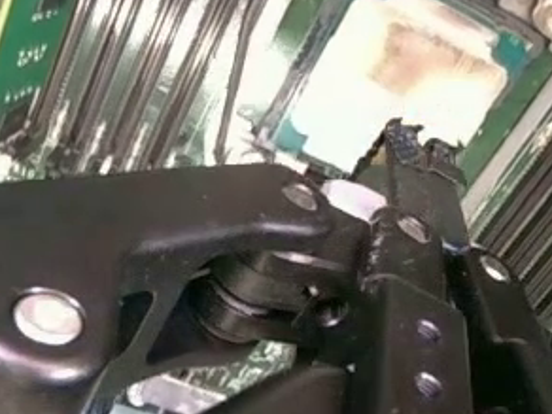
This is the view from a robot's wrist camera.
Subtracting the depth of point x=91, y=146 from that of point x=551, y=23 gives -29 mm.
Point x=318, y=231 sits 108 mm from the camera.
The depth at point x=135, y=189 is 96 mm.
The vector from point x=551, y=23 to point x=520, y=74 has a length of 15 mm.
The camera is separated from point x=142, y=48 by 187 mm.
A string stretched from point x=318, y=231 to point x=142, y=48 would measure 97 mm.
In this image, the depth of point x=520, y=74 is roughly 182 mm.
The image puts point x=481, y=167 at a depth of 197 mm.
